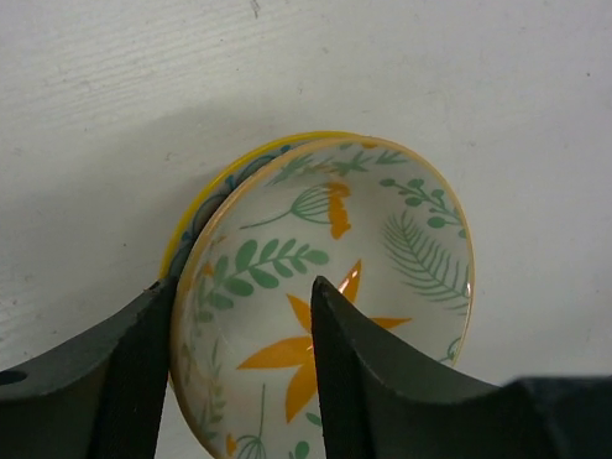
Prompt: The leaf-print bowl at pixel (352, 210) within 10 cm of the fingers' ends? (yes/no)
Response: Yes.

